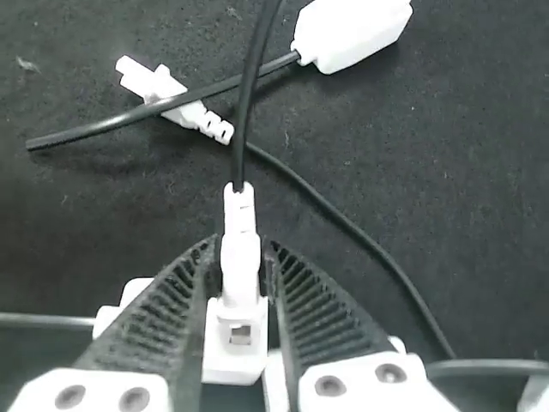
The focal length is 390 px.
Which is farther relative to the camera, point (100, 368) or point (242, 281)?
point (242, 281)

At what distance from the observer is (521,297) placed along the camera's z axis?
16.1 centimetres

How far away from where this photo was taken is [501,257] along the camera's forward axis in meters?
0.166

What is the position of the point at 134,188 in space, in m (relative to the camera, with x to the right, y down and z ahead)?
(-0.056, -0.004, 0.160)

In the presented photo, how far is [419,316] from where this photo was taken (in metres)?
0.155

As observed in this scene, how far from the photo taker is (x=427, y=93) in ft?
0.615

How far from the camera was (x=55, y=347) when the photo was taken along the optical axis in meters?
0.140

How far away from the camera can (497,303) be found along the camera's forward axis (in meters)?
0.160

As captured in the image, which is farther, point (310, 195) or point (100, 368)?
point (310, 195)

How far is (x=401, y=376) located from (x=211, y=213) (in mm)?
101

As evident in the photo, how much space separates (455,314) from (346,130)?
0.293 feet

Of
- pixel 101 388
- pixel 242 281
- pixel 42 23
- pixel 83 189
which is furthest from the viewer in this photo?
pixel 42 23

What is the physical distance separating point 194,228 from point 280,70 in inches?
3.34

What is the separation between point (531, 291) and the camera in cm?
16.2

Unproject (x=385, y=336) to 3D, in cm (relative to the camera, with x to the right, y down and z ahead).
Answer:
(2.6, 3.1, 8.7)

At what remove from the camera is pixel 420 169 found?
0.175 meters

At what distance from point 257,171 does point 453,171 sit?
88mm
